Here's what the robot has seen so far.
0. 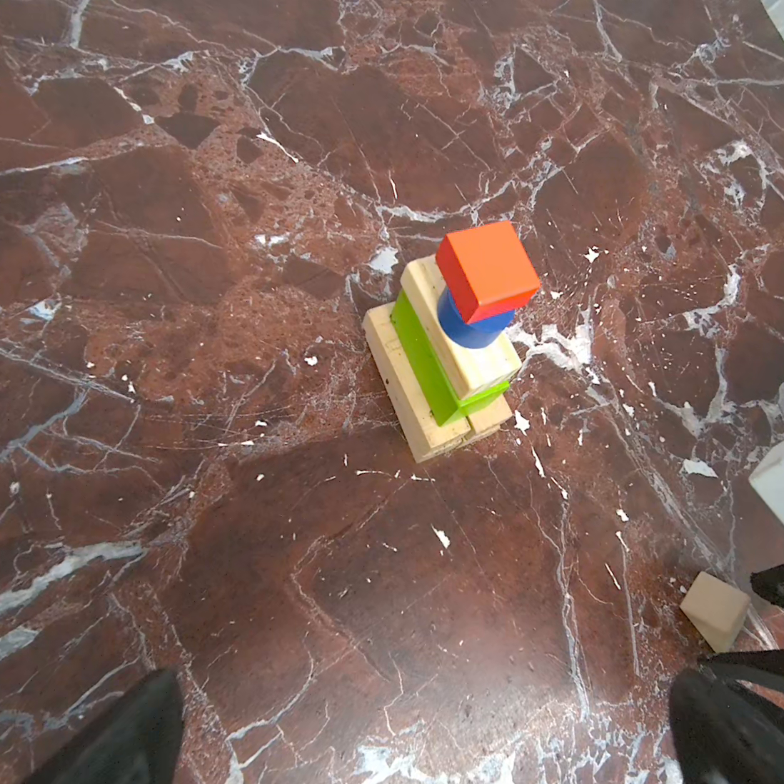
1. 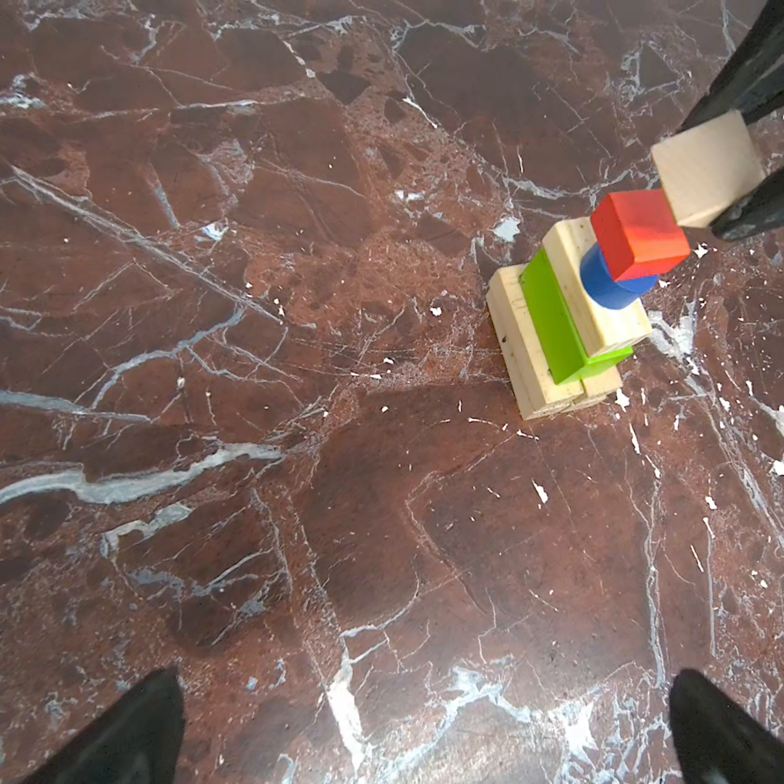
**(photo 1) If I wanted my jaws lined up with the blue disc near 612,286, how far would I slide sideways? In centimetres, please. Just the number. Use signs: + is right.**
8.2

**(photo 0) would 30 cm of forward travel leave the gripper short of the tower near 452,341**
no

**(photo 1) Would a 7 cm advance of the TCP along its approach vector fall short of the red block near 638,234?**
yes

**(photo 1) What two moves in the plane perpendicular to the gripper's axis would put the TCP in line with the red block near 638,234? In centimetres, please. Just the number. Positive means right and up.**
(8.6, 6.6)

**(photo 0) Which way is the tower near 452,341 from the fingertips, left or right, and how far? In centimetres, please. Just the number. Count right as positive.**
1.2

